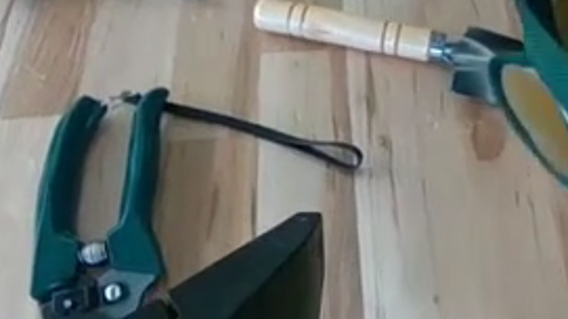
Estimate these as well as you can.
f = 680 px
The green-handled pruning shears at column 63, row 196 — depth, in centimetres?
32.2 cm
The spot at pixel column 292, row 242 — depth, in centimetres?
9.6 cm
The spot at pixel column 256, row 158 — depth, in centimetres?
33.1 cm
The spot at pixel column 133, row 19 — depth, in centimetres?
38.7 cm
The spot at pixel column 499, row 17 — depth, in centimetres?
35.9 cm
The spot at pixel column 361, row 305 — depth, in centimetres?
28.8 cm
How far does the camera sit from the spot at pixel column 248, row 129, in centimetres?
33.7 cm
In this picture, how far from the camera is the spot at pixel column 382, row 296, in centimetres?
28.8 cm
